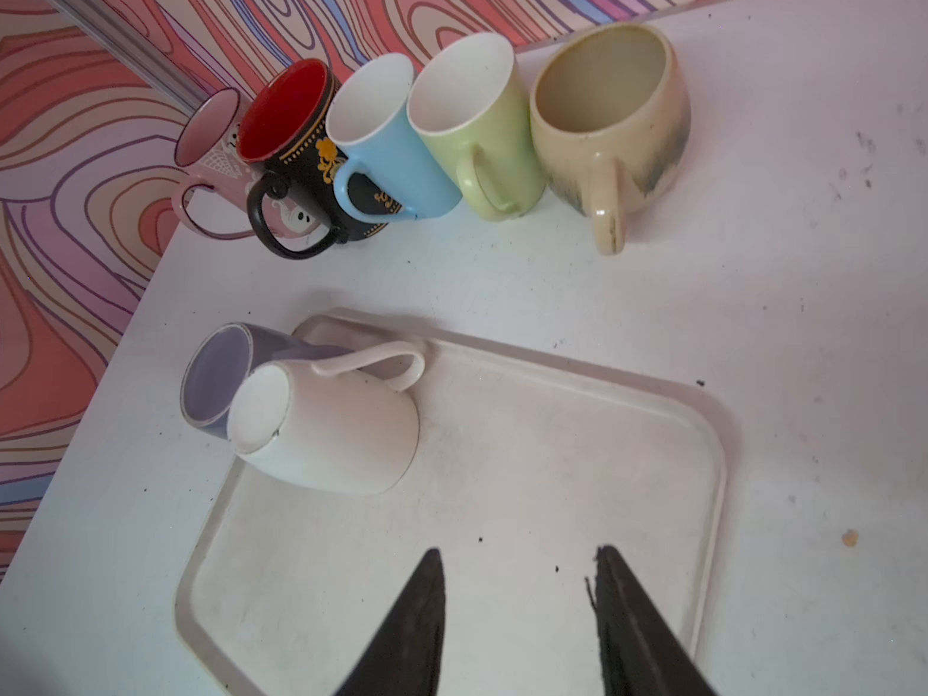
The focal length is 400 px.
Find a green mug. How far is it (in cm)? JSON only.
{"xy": [442, 106], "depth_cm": 29.1}
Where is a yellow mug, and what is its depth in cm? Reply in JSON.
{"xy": [597, 86], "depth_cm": 27.5}
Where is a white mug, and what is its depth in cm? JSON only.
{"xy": [324, 425], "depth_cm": 23.8}
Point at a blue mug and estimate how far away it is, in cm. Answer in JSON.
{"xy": [395, 145], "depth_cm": 29.6}
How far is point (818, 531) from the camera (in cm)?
19.8
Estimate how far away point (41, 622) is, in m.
0.411
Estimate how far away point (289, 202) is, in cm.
41.5
